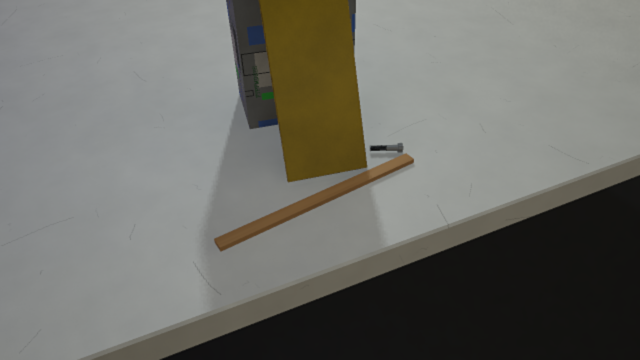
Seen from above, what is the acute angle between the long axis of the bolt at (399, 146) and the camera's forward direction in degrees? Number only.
90
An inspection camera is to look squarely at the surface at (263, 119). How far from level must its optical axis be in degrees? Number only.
0
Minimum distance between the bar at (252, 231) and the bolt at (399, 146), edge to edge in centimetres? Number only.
0.5
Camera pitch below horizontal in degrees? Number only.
40
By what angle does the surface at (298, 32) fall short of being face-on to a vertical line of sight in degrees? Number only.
63
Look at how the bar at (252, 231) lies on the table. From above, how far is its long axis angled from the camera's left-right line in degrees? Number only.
33
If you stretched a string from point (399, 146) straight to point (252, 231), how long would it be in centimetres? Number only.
16.3
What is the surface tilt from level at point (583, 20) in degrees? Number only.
0
